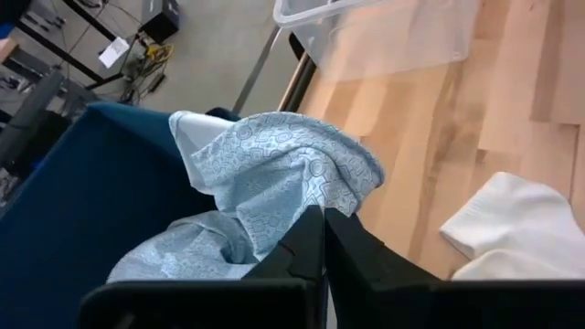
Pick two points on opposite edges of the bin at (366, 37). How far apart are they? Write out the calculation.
Real size ≈ 22.1 cm
Edge pixels: (299, 40), (470, 40)
Size in pixels = 470 - 299 = 171 px
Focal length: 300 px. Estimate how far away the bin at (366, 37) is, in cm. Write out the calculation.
Depth = focal length * real size / size in pixels = 300 * 22.1 / 171 = 38.8 cm
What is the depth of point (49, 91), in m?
2.23
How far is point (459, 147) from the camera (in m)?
0.36
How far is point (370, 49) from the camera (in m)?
0.41
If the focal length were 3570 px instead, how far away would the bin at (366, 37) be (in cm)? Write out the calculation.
Depth = focal length * real size / size in pixels = 3570 * 22.1 / 171 = 461.4 cm
